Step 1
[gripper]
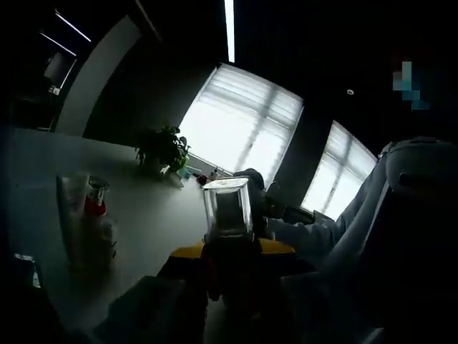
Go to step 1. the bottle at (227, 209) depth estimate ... 0.10 m.
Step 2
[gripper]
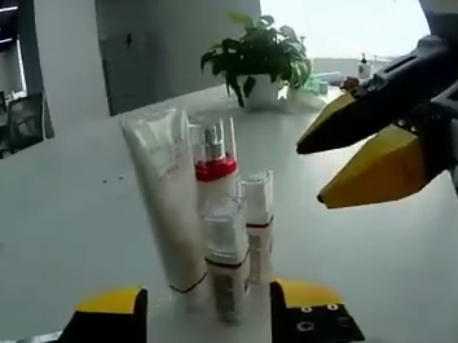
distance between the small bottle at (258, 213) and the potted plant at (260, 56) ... 0.75 m.
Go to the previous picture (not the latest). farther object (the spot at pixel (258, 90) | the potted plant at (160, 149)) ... The spot at pixel (258, 90).
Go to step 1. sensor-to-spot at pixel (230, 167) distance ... 2.42 m.
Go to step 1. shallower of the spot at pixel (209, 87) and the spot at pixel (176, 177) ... The spot at pixel (176, 177).
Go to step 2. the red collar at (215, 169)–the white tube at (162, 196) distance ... 0.06 m.
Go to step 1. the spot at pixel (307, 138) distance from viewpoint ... 2.37 m.
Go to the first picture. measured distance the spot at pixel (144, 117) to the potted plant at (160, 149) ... 2.03 m.
